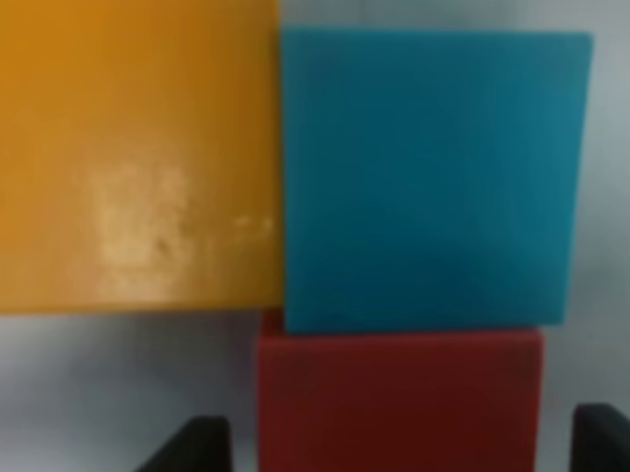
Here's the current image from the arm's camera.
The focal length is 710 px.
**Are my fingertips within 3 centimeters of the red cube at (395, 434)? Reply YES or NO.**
YES

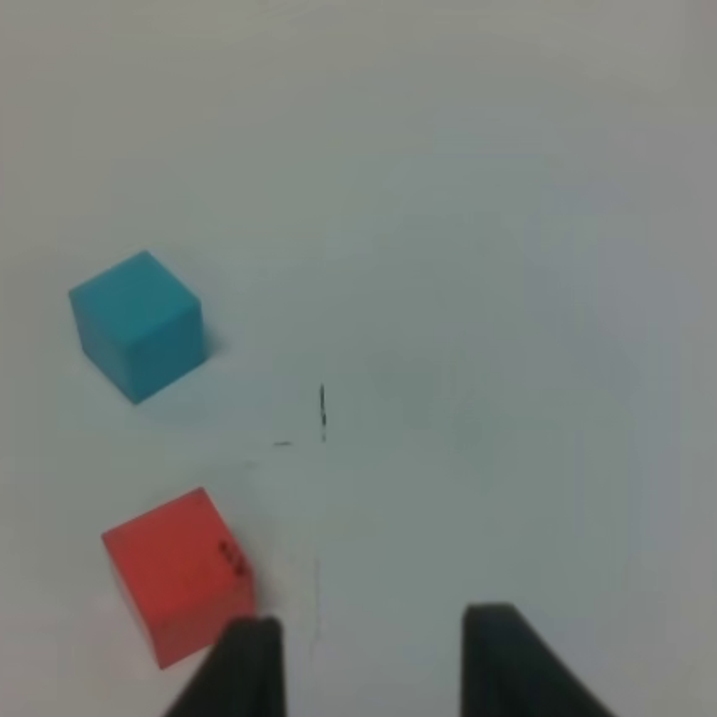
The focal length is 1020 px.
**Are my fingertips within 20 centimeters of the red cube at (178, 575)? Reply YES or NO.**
NO

